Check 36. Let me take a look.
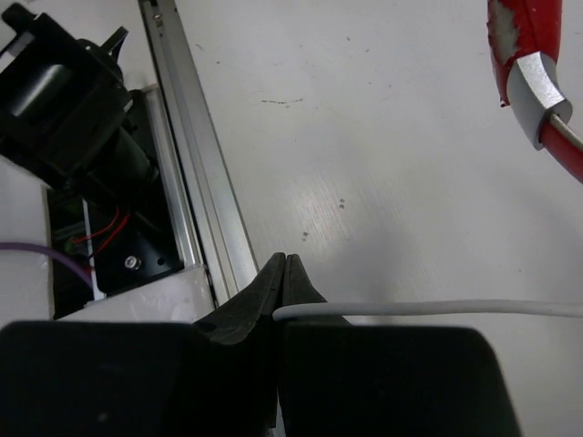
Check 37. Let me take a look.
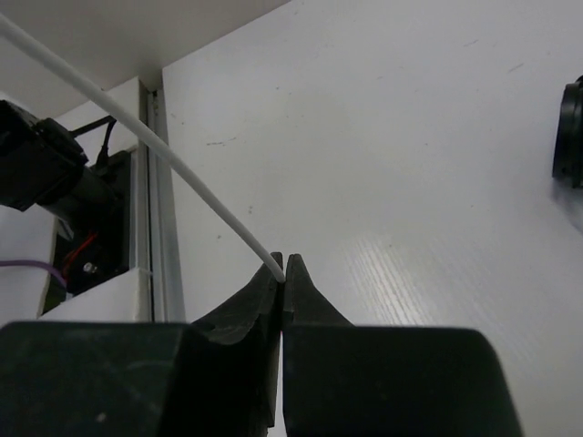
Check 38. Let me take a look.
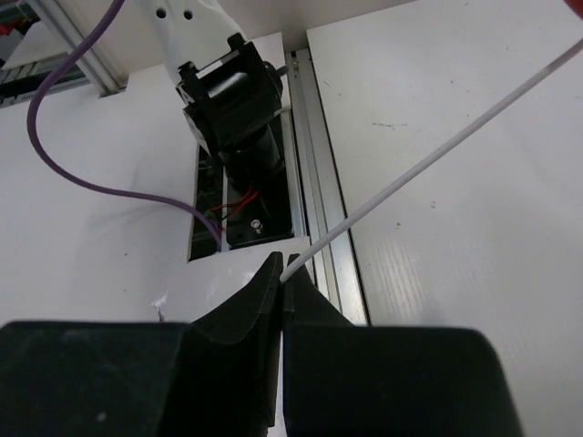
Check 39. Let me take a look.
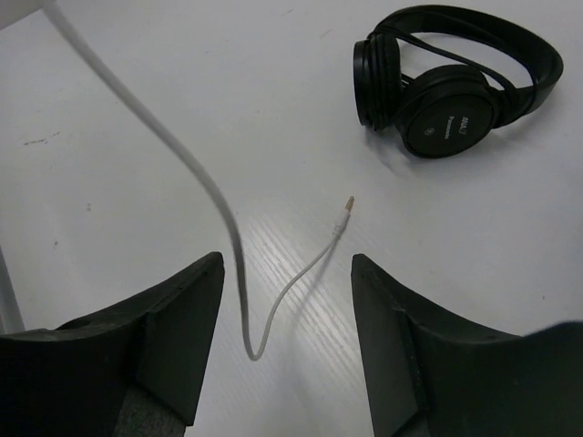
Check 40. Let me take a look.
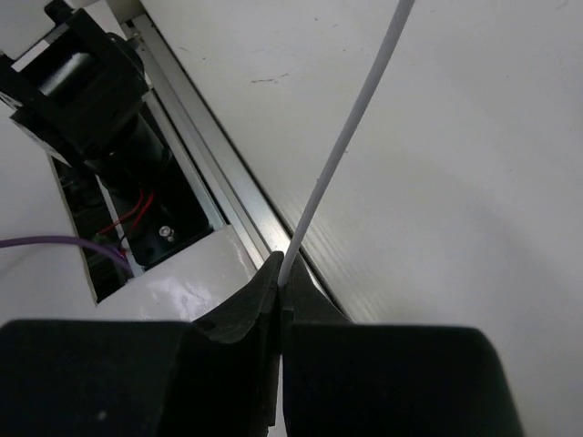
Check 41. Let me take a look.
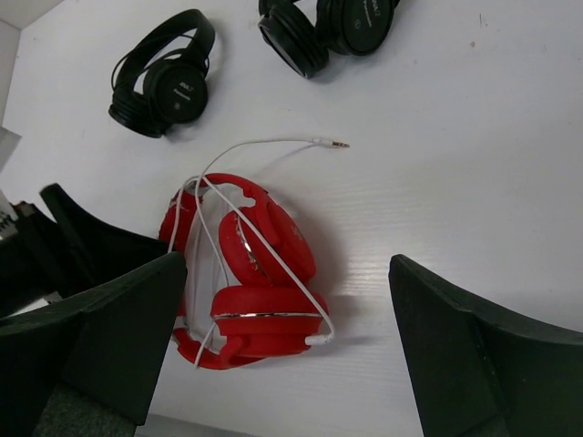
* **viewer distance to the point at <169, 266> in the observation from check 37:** 35.7 cm
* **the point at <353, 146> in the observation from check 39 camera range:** 30.5 cm
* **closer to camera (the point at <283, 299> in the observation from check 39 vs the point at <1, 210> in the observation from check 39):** the point at <283, 299> in the observation from check 39
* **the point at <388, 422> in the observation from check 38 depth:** 2.8 cm
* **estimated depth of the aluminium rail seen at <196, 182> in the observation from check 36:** 32.9 cm
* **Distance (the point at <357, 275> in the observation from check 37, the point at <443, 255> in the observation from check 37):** 6.6 cm
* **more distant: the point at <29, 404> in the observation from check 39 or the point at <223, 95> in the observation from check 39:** the point at <223, 95> in the observation from check 39
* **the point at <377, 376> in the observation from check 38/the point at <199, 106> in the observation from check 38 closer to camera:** the point at <377, 376> in the observation from check 38
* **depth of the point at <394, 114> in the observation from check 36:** 32.9 cm
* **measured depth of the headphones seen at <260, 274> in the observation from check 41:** 26.4 cm
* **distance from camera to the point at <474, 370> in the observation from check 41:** 7.7 cm
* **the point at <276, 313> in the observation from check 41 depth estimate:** 24.7 cm
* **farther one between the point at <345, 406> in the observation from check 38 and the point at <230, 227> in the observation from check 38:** the point at <230, 227> in the observation from check 38
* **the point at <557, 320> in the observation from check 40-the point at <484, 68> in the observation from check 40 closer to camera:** the point at <557, 320> in the observation from check 40
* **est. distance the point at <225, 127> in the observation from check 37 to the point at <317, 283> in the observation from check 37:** 25.3 cm
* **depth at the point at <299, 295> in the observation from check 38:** 9.6 cm
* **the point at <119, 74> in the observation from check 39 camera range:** 40.7 cm
